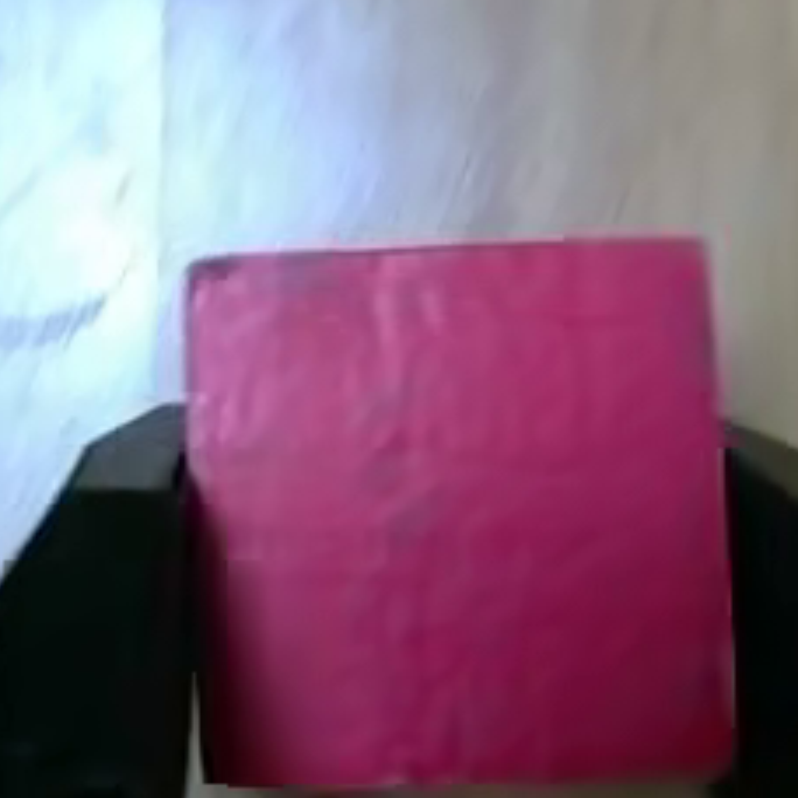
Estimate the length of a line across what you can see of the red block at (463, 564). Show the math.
Physical size ≈ 4.1 cm
Edge pixels: (457, 245), (468, 784)
Apparent size = √((468 − 457)² + (784 − 245)²) = 539 px
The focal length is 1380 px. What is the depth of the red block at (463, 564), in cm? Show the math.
Distance = focal length × physical size ÷ apparent size = 1380 × 4.1 ÷ 539 = 10.5 cm
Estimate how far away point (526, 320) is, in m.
0.106
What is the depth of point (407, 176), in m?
0.148
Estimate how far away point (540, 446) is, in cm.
10.5
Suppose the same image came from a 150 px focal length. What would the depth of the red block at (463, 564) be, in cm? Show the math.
Distance = focal length × physical size ÷ apparent size = 150 × 4.1 ÷ 539 = 1.1 cm
